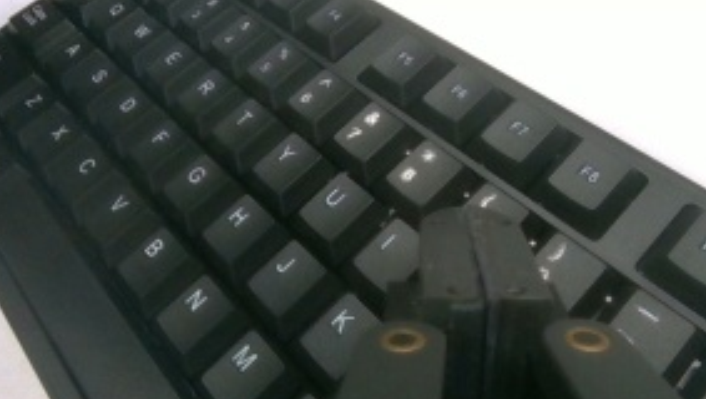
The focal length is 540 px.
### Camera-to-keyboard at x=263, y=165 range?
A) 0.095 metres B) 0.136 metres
B

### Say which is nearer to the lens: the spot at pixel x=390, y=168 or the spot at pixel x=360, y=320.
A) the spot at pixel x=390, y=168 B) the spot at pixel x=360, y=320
B

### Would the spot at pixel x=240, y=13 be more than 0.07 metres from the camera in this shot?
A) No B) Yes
B

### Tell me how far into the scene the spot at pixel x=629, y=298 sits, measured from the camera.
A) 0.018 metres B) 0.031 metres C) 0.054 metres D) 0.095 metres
D

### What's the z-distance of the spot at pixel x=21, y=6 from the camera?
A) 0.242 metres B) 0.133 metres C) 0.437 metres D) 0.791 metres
A

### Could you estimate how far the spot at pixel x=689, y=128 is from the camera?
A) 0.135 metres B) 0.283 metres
A

